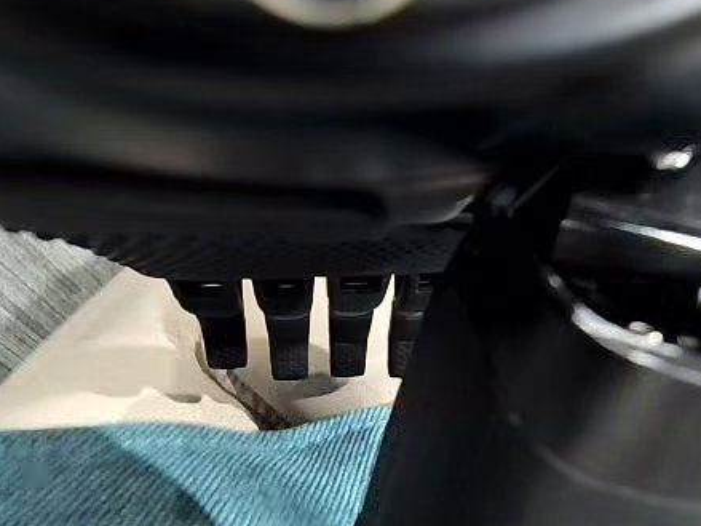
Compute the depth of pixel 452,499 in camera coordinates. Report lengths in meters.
0.067 meters
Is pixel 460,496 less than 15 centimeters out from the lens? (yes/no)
yes
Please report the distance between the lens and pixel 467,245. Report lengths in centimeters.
7.3 centimeters
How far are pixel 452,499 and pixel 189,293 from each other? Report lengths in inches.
2.9 inches
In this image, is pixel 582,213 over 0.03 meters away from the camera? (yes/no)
yes
